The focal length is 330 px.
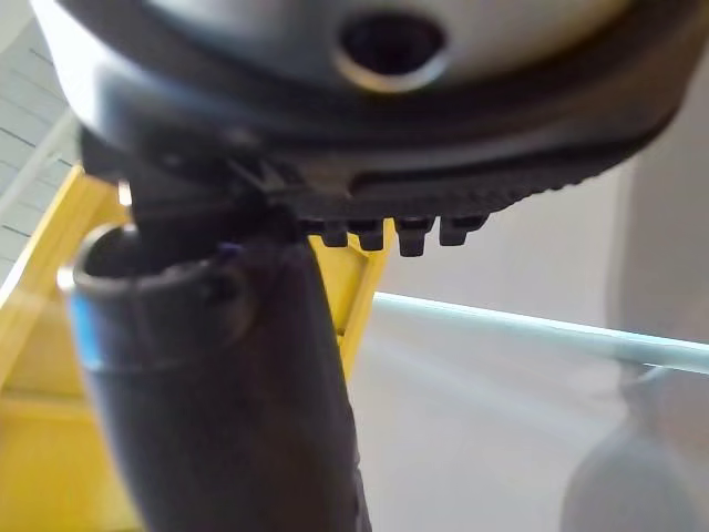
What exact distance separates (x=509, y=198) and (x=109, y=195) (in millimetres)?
218

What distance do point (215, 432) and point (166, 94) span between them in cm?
5.5

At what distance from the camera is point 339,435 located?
7.2 cm

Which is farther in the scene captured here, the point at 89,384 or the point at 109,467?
the point at 109,467

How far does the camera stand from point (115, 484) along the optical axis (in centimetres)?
20.5

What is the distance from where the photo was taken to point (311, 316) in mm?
66

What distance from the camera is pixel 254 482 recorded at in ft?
0.195

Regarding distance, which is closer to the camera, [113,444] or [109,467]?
[113,444]

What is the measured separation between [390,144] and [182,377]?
1.99 inches

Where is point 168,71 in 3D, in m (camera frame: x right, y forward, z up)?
(-0.029, 0.050, 0.030)

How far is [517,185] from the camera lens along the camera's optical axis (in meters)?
0.065

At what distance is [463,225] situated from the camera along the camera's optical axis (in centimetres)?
12.8

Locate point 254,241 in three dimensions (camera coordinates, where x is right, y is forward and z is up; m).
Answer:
(-0.019, 0.057, 0.005)

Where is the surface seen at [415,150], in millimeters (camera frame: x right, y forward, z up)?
(9, 56, 20)

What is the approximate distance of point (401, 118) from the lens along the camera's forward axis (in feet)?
0.175

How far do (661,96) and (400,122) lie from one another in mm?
46

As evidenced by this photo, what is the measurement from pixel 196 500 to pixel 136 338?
0.030m

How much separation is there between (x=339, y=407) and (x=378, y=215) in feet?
0.142

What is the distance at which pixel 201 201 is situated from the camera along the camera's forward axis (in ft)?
0.189

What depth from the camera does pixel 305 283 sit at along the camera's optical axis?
0.064 meters

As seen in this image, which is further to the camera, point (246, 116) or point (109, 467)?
point (109, 467)
